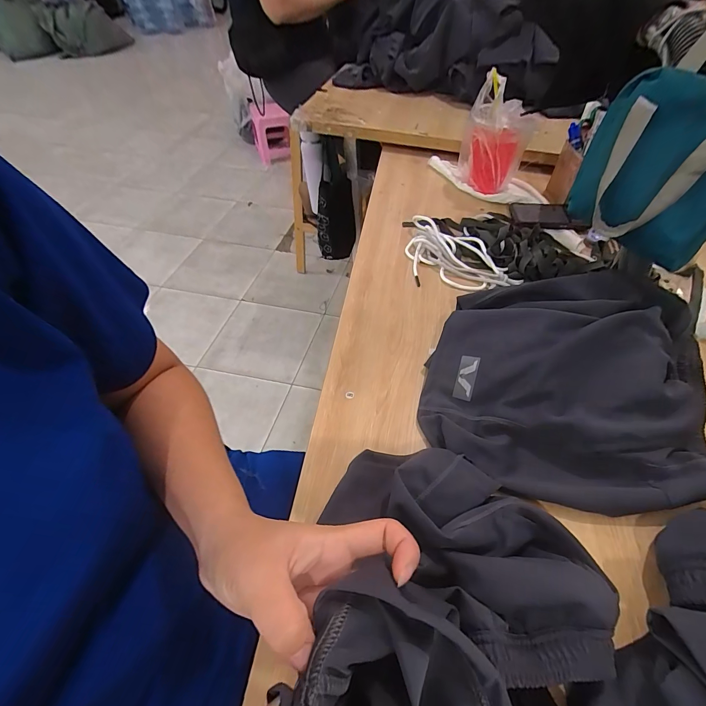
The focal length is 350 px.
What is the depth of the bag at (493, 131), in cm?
73.6
